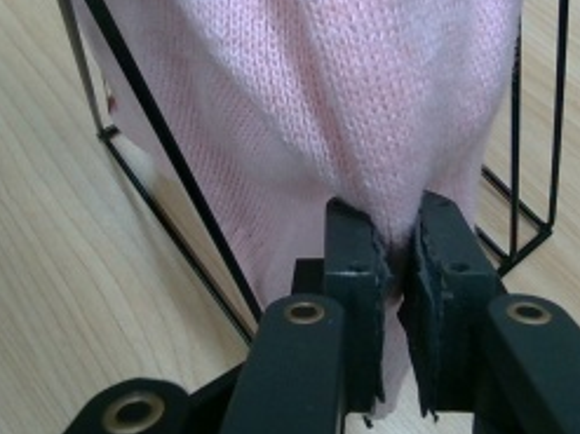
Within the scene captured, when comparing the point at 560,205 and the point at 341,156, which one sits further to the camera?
the point at 560,205

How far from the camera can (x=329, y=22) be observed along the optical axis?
0.250 feet

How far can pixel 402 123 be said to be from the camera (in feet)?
0.273

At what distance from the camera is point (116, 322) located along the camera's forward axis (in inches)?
9.52

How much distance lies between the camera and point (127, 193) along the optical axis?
0.272m

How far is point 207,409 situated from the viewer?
2.51 inches

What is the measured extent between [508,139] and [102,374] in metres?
0.243

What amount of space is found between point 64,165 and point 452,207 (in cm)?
23.8

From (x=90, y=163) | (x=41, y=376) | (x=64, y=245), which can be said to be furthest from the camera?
(x=90, y=163)

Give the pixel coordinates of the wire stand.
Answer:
[560,95]

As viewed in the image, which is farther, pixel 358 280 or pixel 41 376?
pixel 41 376

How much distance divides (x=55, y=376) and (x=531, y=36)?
0.337 metres

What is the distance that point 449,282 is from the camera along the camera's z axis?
7.5 centimetres

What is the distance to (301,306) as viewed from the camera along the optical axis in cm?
7.1

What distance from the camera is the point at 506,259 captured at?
252 mm

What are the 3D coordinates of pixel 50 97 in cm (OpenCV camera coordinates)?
(-13.3, -6.8, 29.9)

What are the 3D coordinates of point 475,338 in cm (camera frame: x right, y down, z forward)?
(2.9, 1.9, 7.6)

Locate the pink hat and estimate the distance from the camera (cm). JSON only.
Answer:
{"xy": [341, 48], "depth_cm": 7.8}

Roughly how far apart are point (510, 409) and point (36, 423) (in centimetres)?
21.5
